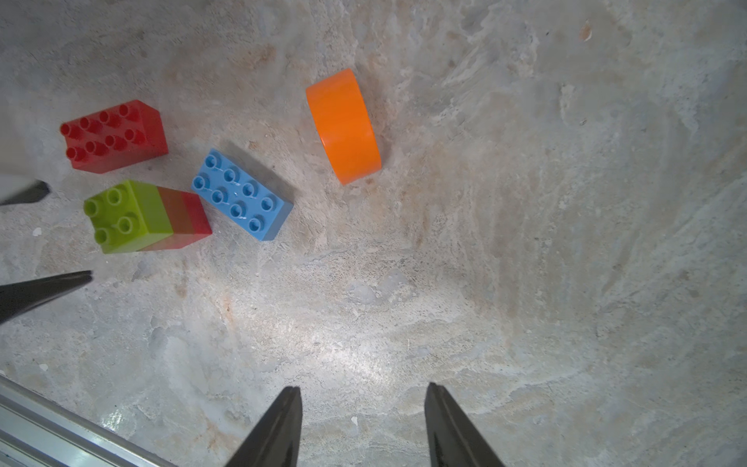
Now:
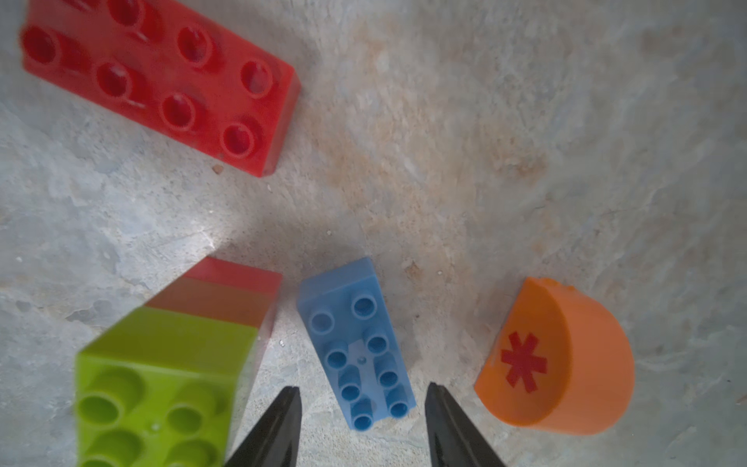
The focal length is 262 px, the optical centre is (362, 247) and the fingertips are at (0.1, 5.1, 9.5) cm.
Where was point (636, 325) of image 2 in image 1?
[413, 65]
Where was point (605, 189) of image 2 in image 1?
[313, 26]
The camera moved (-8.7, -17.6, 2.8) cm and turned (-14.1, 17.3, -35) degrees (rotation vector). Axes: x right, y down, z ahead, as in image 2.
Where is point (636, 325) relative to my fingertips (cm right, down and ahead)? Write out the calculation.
Same point in image 1: (413, 65)
Lens distortion: small
Corrected for the turn = (413, 65) rotated by (14.1, -17.3, 35) degrees = (467, 25)
Shift in y = 25 − 325 = -300 px
Pixels from centre = 25 − 247 = -222 px
Depth = (focal length × move down − pixels from centre × move ahead) / shift = (262 × (-17.6) − (-222) × 2.8) / (-300) = (-4611.2 − (-621.6)) / (-300) = -3989.6 / (-300) = 13.3 cm
Right of the camera ≈ 14.0 cm
Down from the camera ≈ 3.7 cm
From the fingertips = (right, down, depth) − fingertips = (14.0, 3.7, 13.3) − (0.1, 5.1, 9.5) = (13.9, -1.4, 3.8) cm
Between the fingers? no
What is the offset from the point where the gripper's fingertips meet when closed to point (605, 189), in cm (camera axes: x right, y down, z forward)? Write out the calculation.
Same point in image 1: (313, 26)
Lens distortion: small
Corrected for the turn = (313, 26) rotated by (14.1, -17.3, 35) degrees = (415, -132)
Shift in y = -132 − 189 = -321 px
Pixels from centre = -132 − 247 = -379 px
Depth = (focal length × move down − pixels from centre × move ahead) / shift = (262 × (-17.6) − (-379) × 2.8) / (-321) = (-4611.2 − (-1061.2)) / (-321) = -3550 / (-321) = 11.1 cm
Right of the camera ≈ 10.3 cm
Down from the camera ≈ -2.3 cm
From the fingertips = (right, down, depth) − fingertips = (10.3, -2.3, 11.1) − (0.1, 5.1, 9.5) = (10.2, -7.4, 1.6) cm
Between the fingers? no
